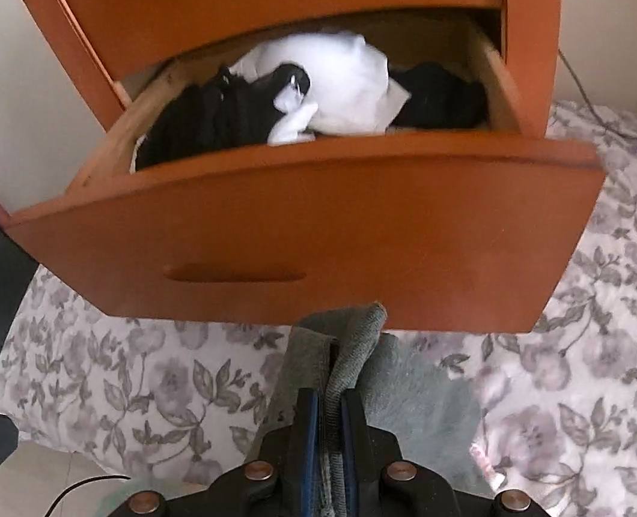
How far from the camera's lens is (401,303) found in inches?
8.57

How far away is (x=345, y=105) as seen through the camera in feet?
0.874

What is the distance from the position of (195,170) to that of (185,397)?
323 mm

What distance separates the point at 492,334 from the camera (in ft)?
1.136

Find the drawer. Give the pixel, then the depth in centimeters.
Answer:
(317, 214), 16.7 centimeters

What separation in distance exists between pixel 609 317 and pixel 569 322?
0.057 meters

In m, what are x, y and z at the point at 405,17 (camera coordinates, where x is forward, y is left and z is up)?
(0.337, -0.092, 0.268)

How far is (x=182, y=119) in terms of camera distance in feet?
0.864

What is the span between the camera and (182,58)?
40.8cm

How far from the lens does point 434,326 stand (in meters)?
0.236

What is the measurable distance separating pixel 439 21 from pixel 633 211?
1.205 ft

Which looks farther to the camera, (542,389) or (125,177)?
(542,389)

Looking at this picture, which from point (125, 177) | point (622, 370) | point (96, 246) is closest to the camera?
point (125, 177)

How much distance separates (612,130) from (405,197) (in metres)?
0.629

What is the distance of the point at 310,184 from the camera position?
153mm

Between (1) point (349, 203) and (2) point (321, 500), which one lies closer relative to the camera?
(2) point (321, 500)

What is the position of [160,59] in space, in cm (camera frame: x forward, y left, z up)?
(30.9, 15.7, 20.4)

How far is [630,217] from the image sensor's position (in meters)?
0.377
